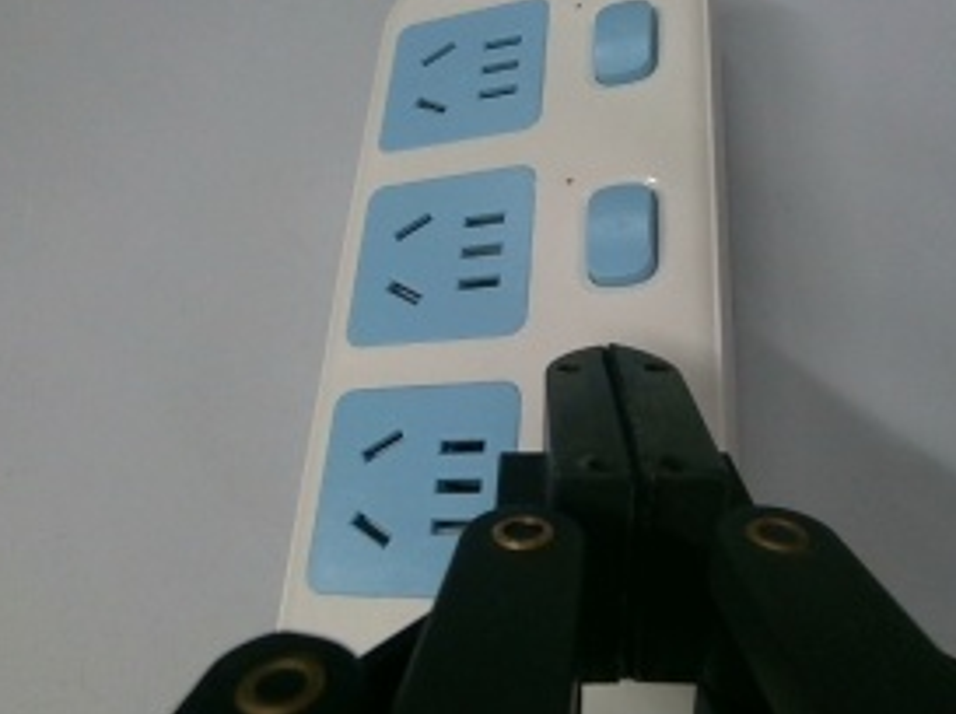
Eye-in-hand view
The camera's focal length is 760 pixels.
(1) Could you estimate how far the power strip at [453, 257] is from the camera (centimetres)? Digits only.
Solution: 13.6
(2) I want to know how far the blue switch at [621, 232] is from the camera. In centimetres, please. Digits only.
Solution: 12.6
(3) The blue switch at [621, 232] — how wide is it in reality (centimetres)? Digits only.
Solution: 1.2
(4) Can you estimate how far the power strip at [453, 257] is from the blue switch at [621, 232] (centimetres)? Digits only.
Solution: 3.1
